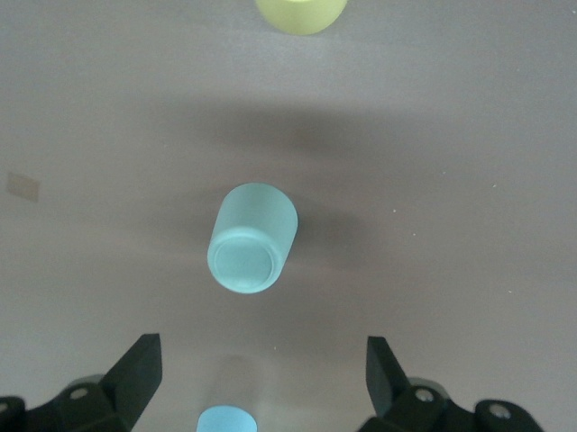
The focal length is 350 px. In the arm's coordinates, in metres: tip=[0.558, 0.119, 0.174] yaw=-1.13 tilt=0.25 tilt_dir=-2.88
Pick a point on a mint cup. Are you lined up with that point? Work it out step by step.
Mint cup: pixel (253, 236)
Where the gripper would land: (280, 250)
Offset right in the picture: about -0.018 m
Offset up in the picture: about 0.013 m
Picture right, in the arm's axes = (cos(yaw), sin(yaw)) = (cos(-1.13), sin(-1.13)) = (0.427, -0.904)
Picture up, in the arm's axes = (-sin(yaw), cos(yaw)) = (0.904, 0.427)
Move = offset right * picture right + offset up * picture up = -0.018 * (0.427, -0.904) + 0.013 * (0.904, 0.427) = (0.004, 0.022) m
Target = tip + move = (0.558, 0.119) + (0.004, 0.022) = (0.562, 0.141) m
Distance to move = sqrt(0.004^2 + 0.022^2) = 0.022 m
Lined up (within 0.02 m)? 0.022 >= 0.02, so no
